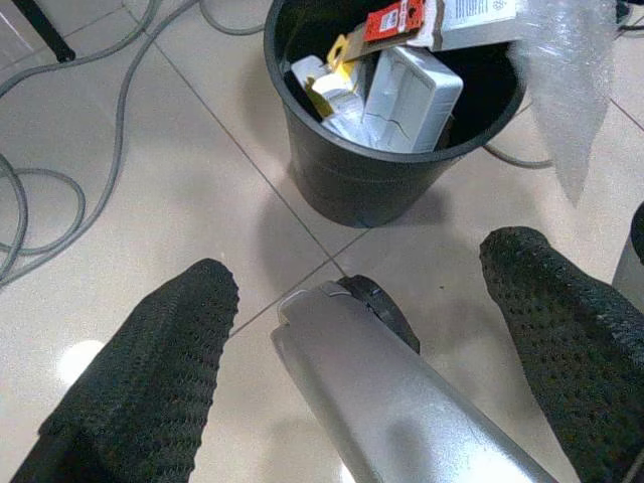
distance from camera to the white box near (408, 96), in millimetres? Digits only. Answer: 440
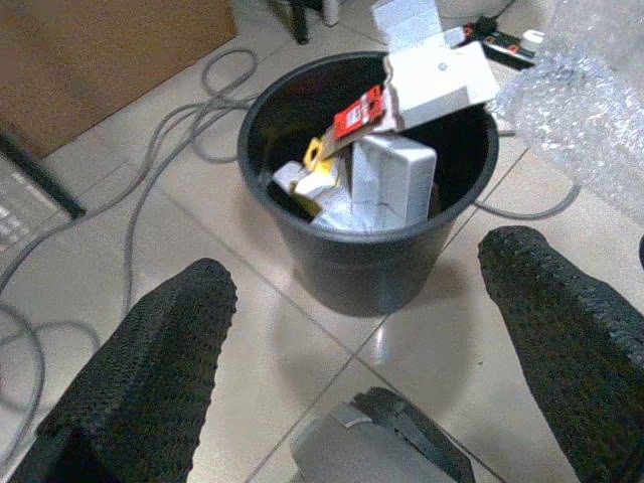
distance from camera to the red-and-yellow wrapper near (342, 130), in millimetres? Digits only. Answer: 477
